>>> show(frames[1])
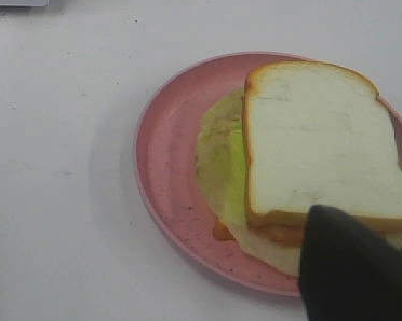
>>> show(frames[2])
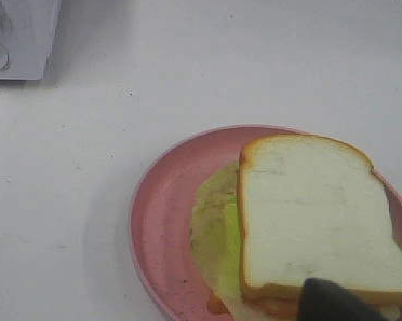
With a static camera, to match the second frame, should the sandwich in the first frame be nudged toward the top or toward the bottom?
Toward the bottom.
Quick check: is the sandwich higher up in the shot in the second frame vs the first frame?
No.
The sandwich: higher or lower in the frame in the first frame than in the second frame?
Higher.
